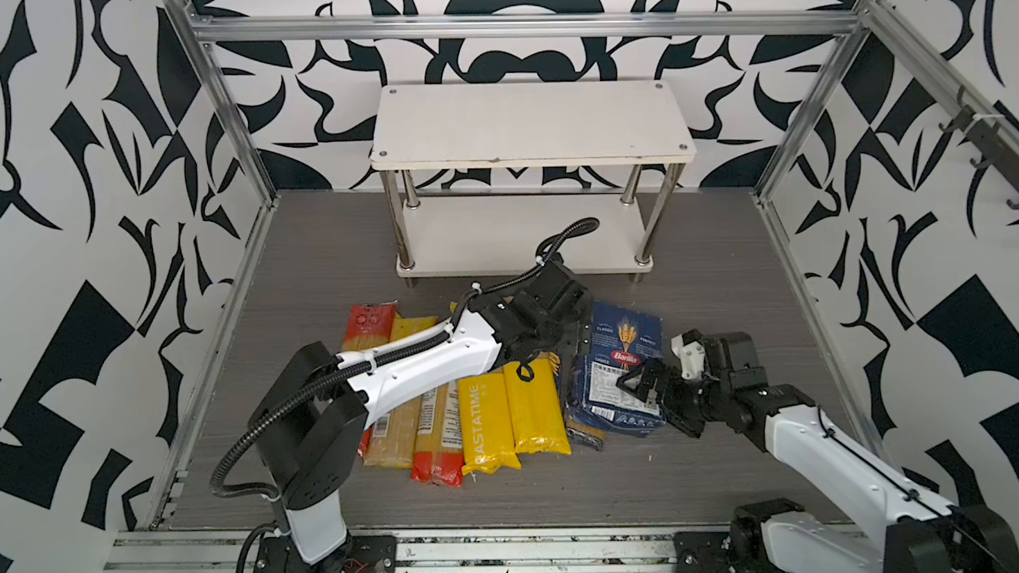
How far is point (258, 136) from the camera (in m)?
1.159
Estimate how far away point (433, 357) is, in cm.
52.5
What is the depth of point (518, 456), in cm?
81.0
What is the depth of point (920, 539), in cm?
41.8
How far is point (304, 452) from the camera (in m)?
0.450
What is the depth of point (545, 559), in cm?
76.2
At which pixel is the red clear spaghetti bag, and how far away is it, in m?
(438, 459), 0.814 m
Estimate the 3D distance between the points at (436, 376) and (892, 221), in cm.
82.1
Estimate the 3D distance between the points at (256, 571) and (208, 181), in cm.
69.9
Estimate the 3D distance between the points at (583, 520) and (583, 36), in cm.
83.5
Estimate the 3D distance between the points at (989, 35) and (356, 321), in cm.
106.3
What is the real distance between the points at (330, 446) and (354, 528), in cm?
42.7
